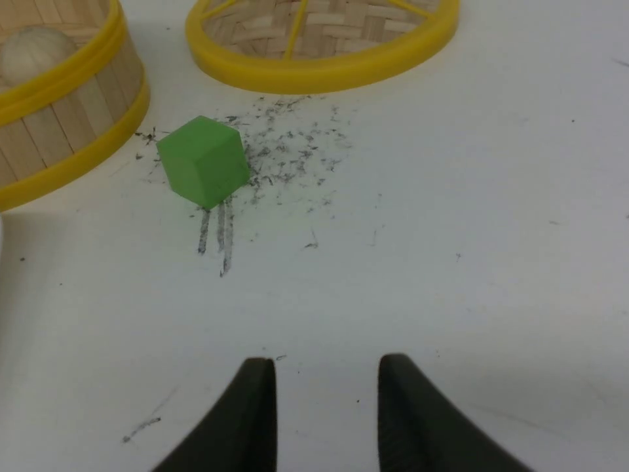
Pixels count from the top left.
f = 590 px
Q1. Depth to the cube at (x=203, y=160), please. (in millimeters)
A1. 314 mm

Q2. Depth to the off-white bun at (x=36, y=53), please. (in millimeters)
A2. 371 mm

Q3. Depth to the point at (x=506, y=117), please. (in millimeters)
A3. 363 mm

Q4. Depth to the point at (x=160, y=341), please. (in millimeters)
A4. 266 mm

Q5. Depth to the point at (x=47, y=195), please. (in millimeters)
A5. 358 mm

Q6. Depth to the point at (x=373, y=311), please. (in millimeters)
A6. 266 mm

